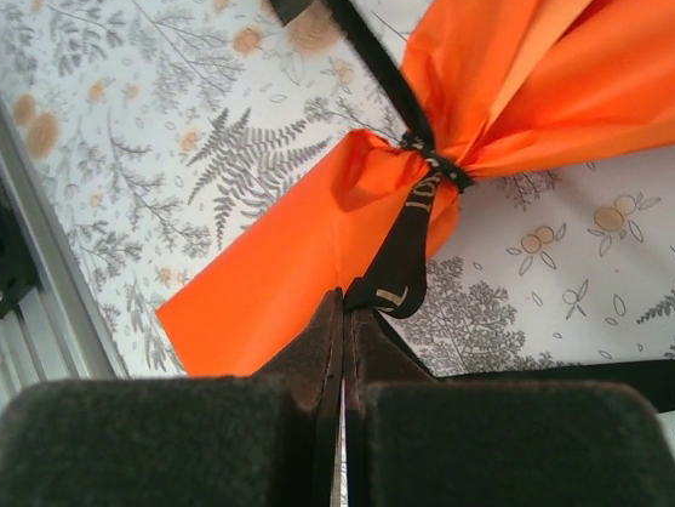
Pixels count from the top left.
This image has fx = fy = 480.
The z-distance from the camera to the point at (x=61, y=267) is 37.8 cm.
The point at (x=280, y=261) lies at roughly 20.2 cm from the camera.
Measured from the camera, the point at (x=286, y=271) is 20.0 cm away.
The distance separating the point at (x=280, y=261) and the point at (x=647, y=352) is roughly 16.9 cm.
